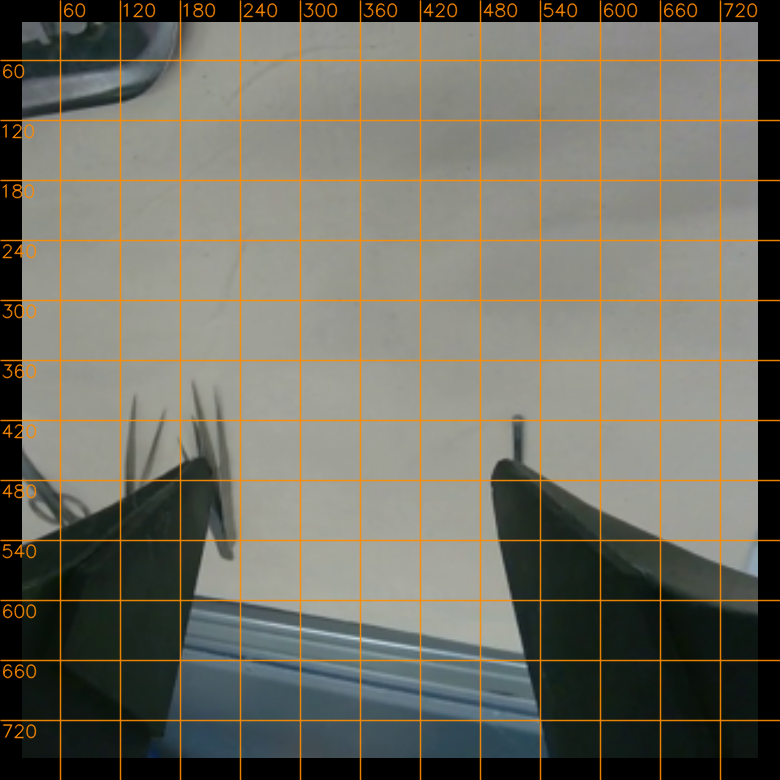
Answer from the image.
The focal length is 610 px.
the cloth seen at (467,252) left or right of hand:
Right
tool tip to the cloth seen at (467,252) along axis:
9cm
